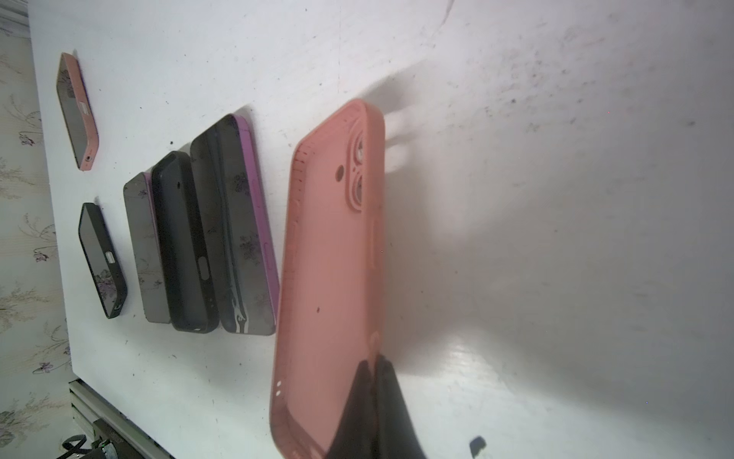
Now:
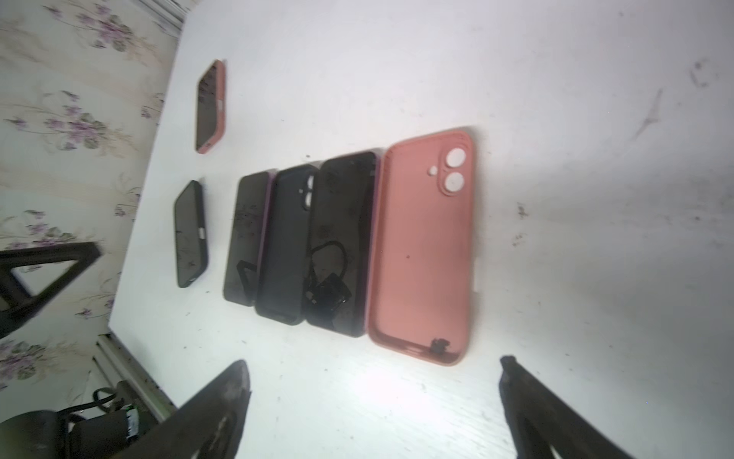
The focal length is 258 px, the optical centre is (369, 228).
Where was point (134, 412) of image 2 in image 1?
[110, 446]
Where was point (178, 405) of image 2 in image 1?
[143, 429]
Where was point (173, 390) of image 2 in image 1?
[137, 416]
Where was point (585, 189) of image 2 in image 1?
[410, 99]
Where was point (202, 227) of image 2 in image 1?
[109, 251]
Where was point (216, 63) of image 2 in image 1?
[64, 59]
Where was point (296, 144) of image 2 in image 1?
[160, 132]
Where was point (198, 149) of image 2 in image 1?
[80, 166]
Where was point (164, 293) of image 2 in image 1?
[103, 327]
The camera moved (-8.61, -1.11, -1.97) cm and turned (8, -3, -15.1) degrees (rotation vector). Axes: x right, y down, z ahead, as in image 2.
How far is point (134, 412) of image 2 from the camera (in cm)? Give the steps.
In image 1: (110, 446)
Lens distortion: small, but non-square pixels can throw off triangulation
Depth by eye: about 38.1 cm
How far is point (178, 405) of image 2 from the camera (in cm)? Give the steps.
In image 1: (143, 429)
Lens distortion: small, but non-square pixels can throw off triangulation
Depth by eye: about 34.6 cm
